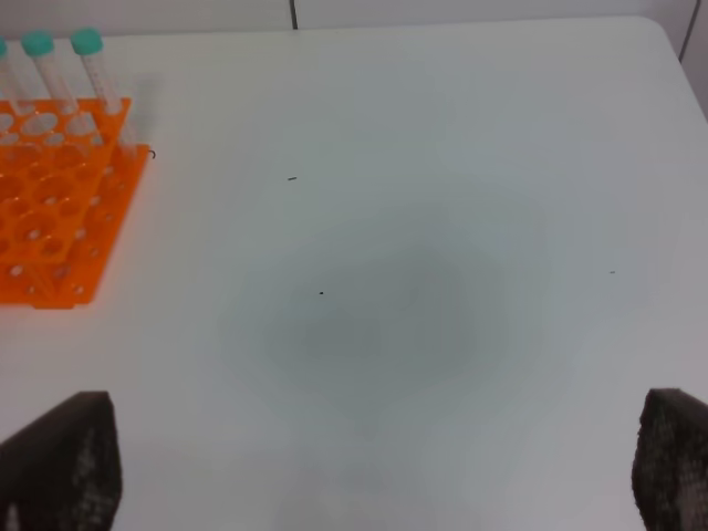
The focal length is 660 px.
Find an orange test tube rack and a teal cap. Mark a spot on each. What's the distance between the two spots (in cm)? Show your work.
Orange test tube rack: pixel (68, 185), depth ~ 48.9 cm
Teal cap: pixel (86, 43), depth ~ 48.9 cm
Offset in the image plane ~ 10.4 cm
Depth offset = 48.9 - 48.9 = 0.0 cm
Straight-line distance = sqrt(offset in the image plane**2 + depth offset**2) = sqrt(10.4**2 + 0.0**2) = 10.4 cm
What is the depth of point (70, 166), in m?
0.51
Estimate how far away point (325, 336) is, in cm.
44.5
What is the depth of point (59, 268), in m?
0.46
